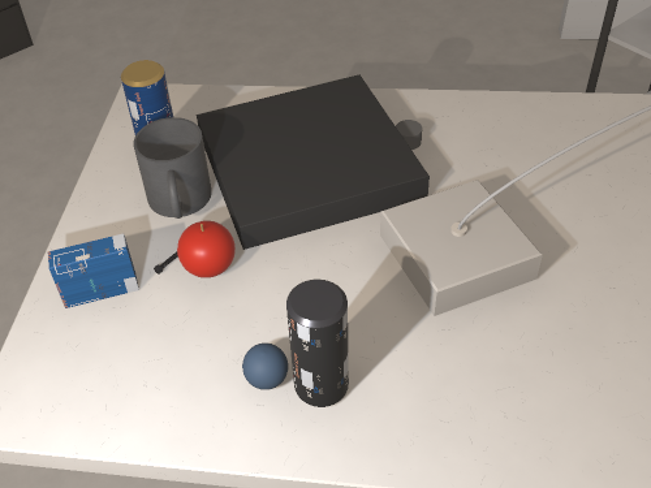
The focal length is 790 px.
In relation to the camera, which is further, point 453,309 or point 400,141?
point 400,141

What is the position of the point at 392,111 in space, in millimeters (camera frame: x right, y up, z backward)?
(91, 180, -1073)

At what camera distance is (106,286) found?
85.2 cm

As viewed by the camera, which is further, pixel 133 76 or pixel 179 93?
pixel 179 93

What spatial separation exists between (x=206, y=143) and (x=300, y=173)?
0.140 meters

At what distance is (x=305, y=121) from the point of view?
3.291ft

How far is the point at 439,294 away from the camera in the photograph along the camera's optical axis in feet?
2.673

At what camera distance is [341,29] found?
2.470 meters

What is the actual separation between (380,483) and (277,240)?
0.310 meters

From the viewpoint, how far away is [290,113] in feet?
3.329

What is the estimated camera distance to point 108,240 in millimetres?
832

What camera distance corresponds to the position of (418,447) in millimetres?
743

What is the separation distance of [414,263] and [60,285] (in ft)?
1.234

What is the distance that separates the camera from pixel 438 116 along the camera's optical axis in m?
1.063

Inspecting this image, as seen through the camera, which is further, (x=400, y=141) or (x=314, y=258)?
(x=400, y=141)

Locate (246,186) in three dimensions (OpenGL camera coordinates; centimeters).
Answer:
(-9.3, 6.8, -92.5)

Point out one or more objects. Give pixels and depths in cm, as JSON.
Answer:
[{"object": "mug", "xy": [173, 173], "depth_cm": 88.5}, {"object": "can", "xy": [319, 341], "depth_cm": 68.8}, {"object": "cylinder", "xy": [410, 133], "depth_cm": 100.6}, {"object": "box", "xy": [309, 160], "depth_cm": 95.2}]

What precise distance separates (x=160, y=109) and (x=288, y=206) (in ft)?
0.673
